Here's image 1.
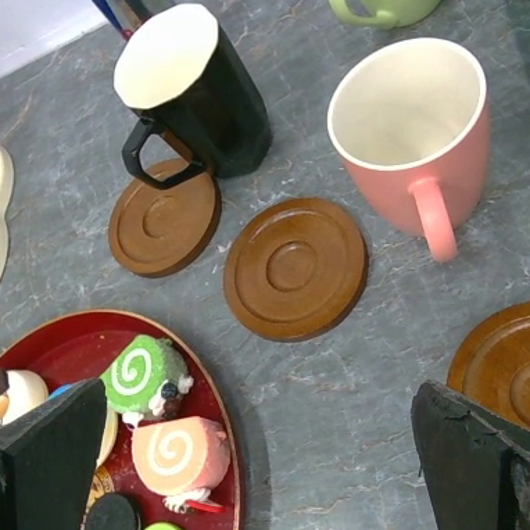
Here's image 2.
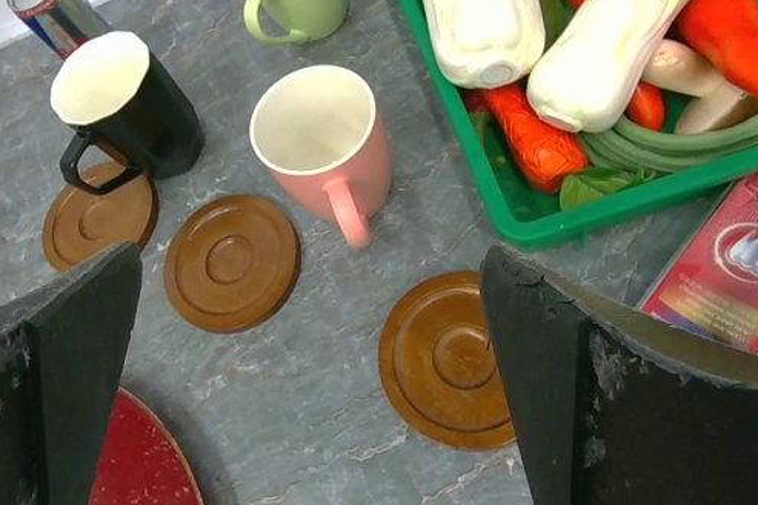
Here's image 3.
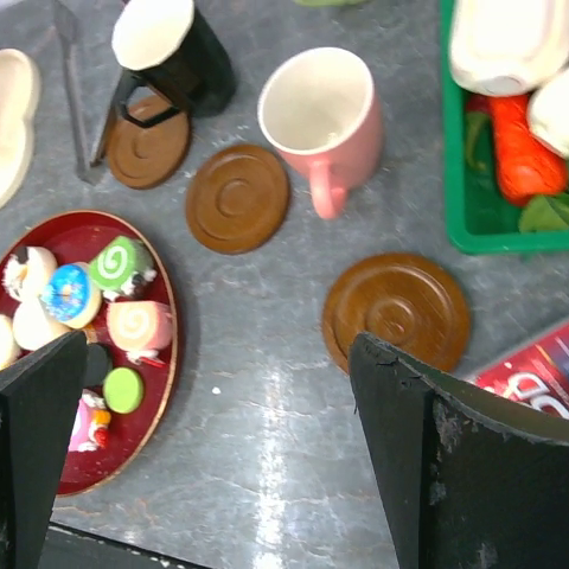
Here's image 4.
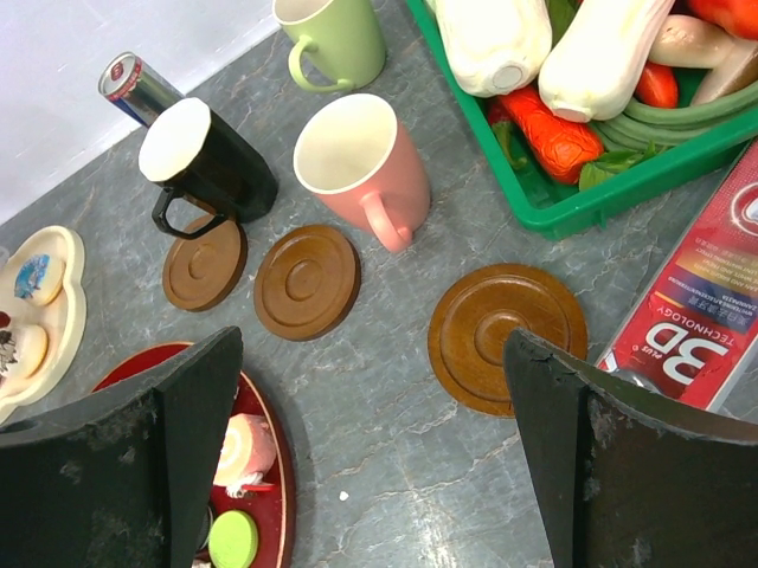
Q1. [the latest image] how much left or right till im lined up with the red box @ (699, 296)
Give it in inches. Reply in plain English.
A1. Lining my fingers up with the red box @ (699, 296) takes a sideways move of 7 in right.

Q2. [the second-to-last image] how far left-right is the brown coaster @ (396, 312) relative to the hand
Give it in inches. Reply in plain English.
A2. The arm's lateral step to align the jaws with the brown coaster @ (396, 312) is 6 in right.

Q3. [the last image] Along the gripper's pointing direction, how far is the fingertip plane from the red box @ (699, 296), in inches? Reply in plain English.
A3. Only counting the approach direction, the red box @ (699, 296) is forward of the fingertip plane by 3 in.

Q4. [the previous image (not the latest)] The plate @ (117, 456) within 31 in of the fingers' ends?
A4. yes

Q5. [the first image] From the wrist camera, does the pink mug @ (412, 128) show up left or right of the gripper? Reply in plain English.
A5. To line up with the pink mug @ (412, 128), the gripper must shift right.

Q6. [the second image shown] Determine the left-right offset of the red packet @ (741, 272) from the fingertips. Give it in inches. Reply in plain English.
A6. I need to move sideways to line up with the red packet @ (741, 272), and the move is 9 in right.

